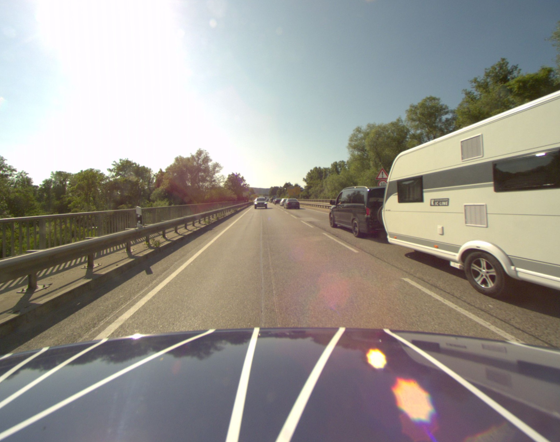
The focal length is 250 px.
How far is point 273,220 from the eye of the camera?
17677 millimetres

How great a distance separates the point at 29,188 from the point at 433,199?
325 ft

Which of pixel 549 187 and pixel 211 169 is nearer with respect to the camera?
pixel 549 187

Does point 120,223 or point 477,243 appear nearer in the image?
point 477,243

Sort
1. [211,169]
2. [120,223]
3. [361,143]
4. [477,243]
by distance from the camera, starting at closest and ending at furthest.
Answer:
[477,243] → [120,223] → [361,143] → [211,169]

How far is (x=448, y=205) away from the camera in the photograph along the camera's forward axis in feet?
15.1

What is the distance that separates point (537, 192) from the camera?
3.17 metres

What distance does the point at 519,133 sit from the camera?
3.28 metres

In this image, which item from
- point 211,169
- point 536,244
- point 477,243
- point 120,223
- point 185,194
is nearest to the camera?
point 536,244

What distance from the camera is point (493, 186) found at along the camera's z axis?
3710 mm

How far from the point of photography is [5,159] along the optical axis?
62660 mm

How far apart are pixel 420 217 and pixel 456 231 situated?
0.92 meters

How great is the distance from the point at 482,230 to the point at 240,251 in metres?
5.79

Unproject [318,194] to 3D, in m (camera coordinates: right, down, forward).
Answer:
(6.29, -4.70, 43.81)

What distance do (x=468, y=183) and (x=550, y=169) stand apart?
103 cm

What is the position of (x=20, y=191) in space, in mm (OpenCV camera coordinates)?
(-73175, -8126, 63770)

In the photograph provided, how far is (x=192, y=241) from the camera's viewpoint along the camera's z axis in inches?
386

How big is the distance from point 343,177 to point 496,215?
4061 cm

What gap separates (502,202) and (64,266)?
6563 mm

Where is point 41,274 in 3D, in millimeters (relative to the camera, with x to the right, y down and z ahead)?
(-3570, 806, 3503)

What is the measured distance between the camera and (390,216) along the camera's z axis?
7081 mm

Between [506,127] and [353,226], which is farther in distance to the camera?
[353,226]

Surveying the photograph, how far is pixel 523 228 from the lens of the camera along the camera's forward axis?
338cm
